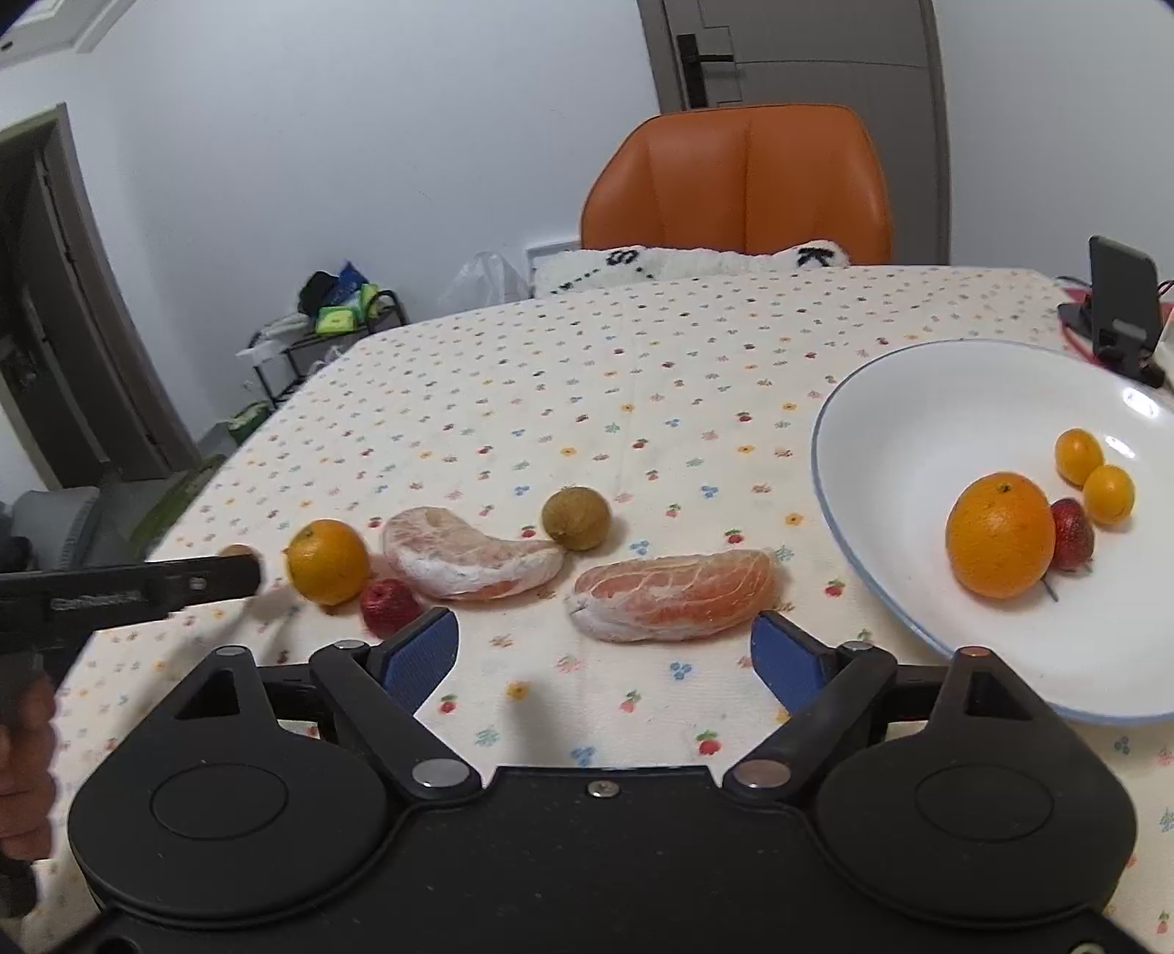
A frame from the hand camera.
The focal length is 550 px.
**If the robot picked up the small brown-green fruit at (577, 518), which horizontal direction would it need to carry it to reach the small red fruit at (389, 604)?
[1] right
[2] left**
2

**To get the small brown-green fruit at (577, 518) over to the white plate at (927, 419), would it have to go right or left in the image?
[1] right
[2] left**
1

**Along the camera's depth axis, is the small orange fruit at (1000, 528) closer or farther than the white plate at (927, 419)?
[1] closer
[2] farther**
1

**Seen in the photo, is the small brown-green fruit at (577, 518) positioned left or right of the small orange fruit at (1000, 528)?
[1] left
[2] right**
1

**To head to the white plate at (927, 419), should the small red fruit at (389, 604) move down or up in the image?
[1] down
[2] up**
2

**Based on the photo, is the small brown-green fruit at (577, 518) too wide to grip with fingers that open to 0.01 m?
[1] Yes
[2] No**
1

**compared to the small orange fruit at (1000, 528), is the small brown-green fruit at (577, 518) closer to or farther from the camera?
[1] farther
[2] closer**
1

